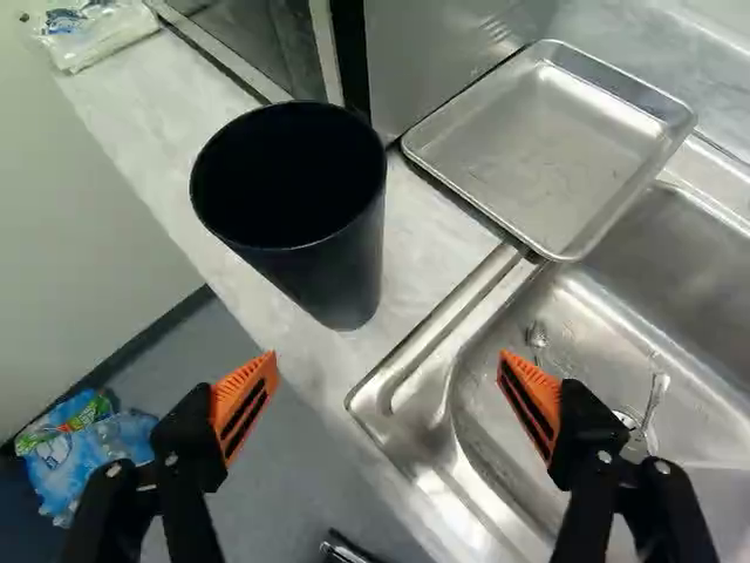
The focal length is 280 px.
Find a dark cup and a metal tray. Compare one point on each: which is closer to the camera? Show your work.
Dark cup: pixel (345, 264), depth ≈ 13.9 cm
Metal tray: pixel (540, 153), depth ≈ 34.2 cm
Depths: 13.9 < 34.2
Closer to the camera: dark cup
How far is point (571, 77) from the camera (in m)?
0.391
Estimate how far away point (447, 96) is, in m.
0.330
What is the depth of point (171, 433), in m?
0.104
